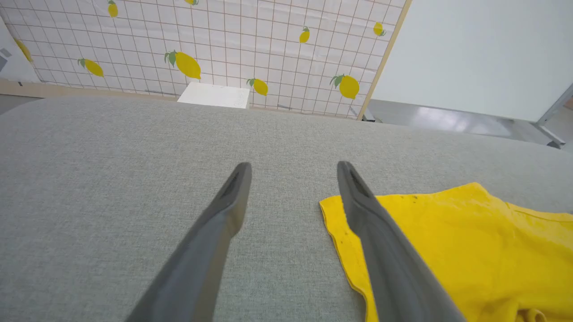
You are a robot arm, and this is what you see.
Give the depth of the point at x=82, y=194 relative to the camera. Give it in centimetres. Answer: About 18.6 cm.
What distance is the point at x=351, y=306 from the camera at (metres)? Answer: I'd estimate 0.153 m.
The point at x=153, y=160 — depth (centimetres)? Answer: Looks like 22.6 cm.
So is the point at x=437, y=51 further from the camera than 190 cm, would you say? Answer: no
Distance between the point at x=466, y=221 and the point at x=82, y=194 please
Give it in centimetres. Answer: Somewhere around 36.2 cm.
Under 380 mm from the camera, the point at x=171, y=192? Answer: yes
